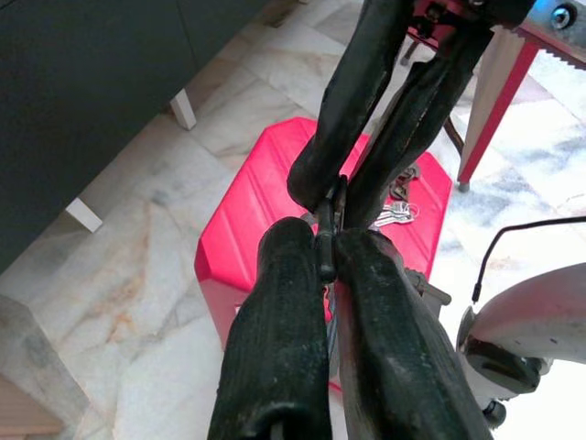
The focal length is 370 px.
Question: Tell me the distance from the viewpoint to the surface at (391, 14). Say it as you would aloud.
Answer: Ten centimetres

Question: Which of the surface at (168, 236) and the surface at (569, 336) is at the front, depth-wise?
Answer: The surface at (569, 336)

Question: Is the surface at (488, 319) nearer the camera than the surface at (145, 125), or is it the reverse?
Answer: The surface at (488, 319)

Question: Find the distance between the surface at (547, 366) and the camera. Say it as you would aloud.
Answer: Thirty-nine centimetres

